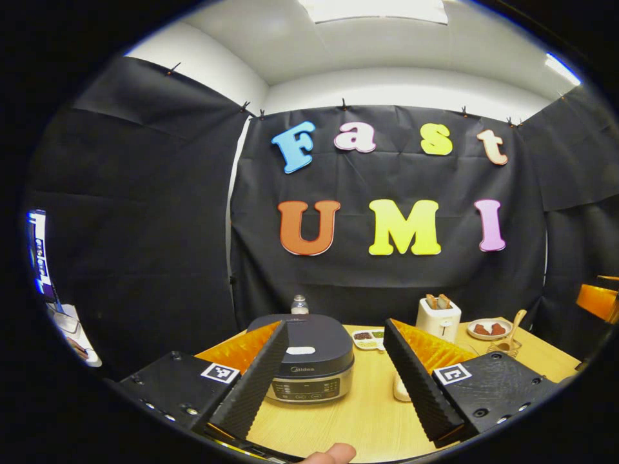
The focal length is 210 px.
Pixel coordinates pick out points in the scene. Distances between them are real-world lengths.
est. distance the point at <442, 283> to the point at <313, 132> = 110 cm.
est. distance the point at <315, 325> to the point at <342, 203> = 66 cm.
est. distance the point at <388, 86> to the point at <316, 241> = 128 cm.
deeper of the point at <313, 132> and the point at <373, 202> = The point at <313, 132>.
